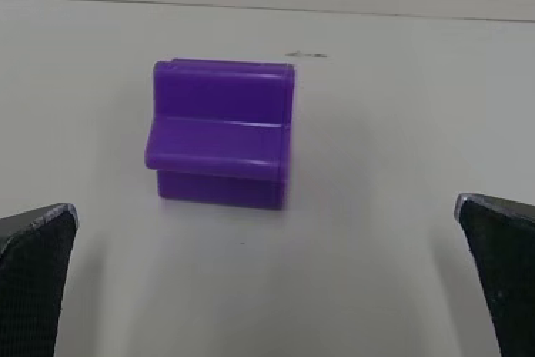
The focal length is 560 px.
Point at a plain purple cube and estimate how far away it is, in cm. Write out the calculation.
Position in the image: (220, 136)
Endpoints: (214, 202), (224, 62)
Span in pixels = sqrt((224 - 214)**2 + (202 - 62)**2) = 140 px
Physical span ~ 3.2 cm
Distance = focal length * physical span / span in pixels = 560 * 3.2 / 140 = 12.8 cm
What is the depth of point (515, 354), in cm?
8.3
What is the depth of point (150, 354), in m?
0.108
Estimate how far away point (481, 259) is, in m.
0.093
